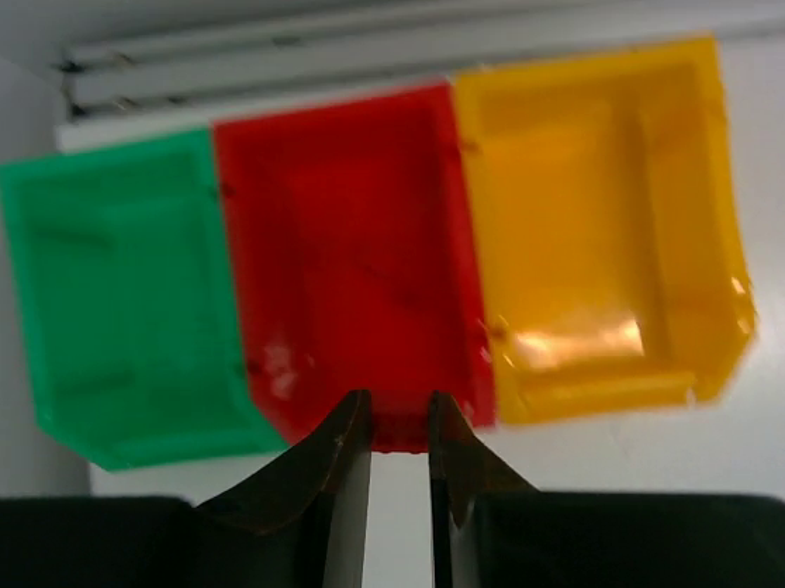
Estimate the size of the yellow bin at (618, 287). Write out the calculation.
Real size ≈ 17.4 cm
Opposite edges: (584, 58), (633, 407)
Apparent size = √((633 - 584)² + (407 - 58)²) = 352 px
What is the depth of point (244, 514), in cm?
6.9
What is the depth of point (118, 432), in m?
0.328
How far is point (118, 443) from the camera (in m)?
0.323
